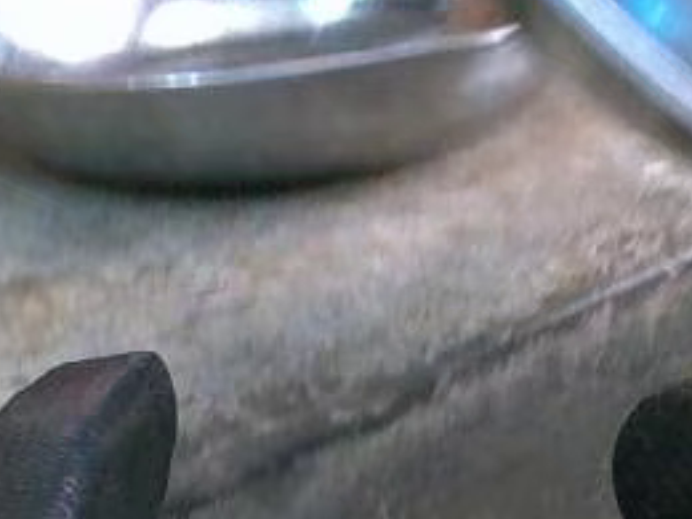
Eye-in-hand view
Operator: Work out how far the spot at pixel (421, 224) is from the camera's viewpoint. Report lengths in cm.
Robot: 20.3cm
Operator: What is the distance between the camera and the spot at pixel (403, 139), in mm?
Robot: 221mm
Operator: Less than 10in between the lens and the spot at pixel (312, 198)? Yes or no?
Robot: yes
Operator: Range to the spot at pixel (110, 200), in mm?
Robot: 222mm
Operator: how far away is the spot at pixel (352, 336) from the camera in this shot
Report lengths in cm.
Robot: 16.6cm
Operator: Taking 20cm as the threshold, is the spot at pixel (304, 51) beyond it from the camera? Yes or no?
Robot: yes
